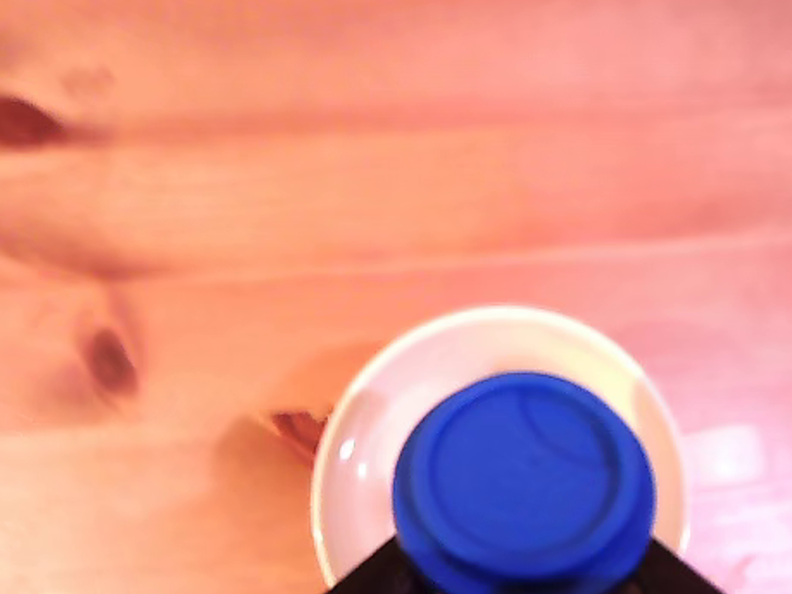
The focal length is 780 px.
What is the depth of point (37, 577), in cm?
23.7
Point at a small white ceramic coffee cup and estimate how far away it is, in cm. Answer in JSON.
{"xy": [344, 460], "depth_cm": 17.5}
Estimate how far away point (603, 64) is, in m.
0.273
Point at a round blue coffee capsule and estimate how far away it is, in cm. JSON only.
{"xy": [527, 489], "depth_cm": 9.2}
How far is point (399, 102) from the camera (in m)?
0.269
